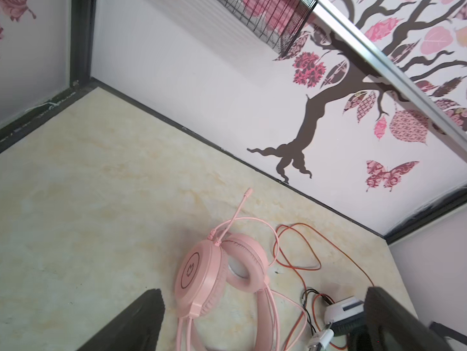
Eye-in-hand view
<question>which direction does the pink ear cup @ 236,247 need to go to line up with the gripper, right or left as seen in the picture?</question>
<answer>right</answer>
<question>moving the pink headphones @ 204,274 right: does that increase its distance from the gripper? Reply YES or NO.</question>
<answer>NO</answer>
